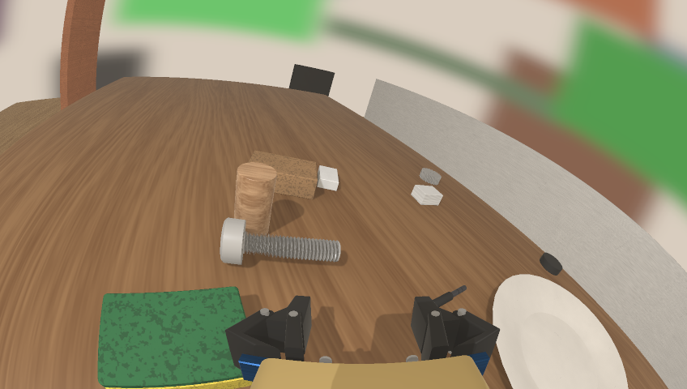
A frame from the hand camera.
Pick the farther one: the sponge at pixel (169, 339) or the plate at pixel (552, 339).
Of the pair the sponge at pixel (169, 339) and the plate at pixel (552, 339), the one farther out is the plate.

Based on this photo, what's the distance between the cylinder at pixel (254, 196) and the block at pixel (327, 178)? Roughly is fine.
As the crow flies, the cylinder at pixel (254, 196) to the block at pixel (327, 178) is 162 mm.

Checking: how far is the plug at pixel (449, 296) from my camera right now? Roughly is fine.
In this image, the depth of the plug at pixel (449, 296) is roughly 224 mm.

How far is it from the plug at pixel (449, 296) over to the bolt at pixel (272, 245)? Roughly is fine.
As the crow flies, the plug at pixel (449, 296) to the bolt at pixel (272, 245) is 172 mm.

Quick one: depth of the cylinder at pixel (254, 196)? Roughly is fine.
The z-distance from the camera to the cylinder at pixel (254, 196) is 212 mm.

Estimate how far the spot at (531, 228) lies from the plate at pixel (552, 339) in the physical scene. Roughly is fine.
In the real scene, the plate at pixel (552, 339) and the spot at (531, 228) are separated by 548 mm, point to point.

Tell me the distance from the viewpoint to the bolt at pixel (272, 245). Roughly is fine.
The estimated depth of the bolt at pixel (272, 245) from the camera is 204 mm.

